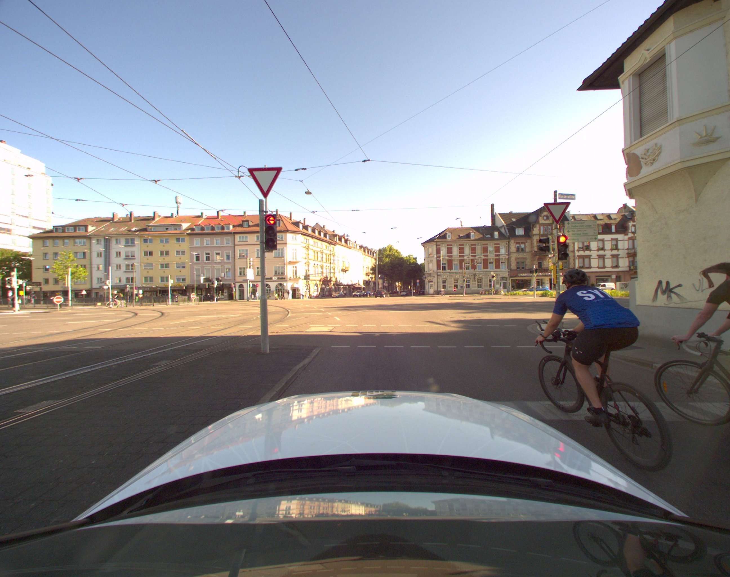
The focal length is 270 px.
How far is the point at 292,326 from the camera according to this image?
10.7 m

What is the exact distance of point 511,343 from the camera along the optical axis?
7289mm

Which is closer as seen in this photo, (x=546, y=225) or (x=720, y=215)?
(x=720, y=215)

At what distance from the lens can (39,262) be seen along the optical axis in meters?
59.0

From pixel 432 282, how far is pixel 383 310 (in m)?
42.7

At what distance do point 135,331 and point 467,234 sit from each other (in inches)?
2319

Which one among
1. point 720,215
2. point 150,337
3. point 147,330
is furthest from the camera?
point 147,330

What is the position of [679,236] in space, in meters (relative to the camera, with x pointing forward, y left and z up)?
(6.48, -7.34, 1.18)

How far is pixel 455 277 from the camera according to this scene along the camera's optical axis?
189 feet

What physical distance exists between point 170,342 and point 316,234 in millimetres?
64248

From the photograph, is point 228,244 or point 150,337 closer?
point 150,337

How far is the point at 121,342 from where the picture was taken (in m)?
8.00

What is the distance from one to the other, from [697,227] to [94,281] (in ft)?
278

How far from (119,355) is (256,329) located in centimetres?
415

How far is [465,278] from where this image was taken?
57317 millimetres

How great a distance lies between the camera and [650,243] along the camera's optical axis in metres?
7.17

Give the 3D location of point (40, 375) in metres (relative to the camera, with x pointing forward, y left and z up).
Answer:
(4.83, 5.83, -1.54)

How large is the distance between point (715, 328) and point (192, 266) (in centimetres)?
6938

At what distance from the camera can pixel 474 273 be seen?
188ft

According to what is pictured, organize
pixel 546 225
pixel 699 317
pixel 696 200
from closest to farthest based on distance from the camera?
pixel 699 317 → pixel 696 200 → pixel 546 225

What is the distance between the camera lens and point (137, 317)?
1622cm

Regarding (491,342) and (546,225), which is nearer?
(491,342)

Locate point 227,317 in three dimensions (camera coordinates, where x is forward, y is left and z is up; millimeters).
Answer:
(15180, 7903, -1666)
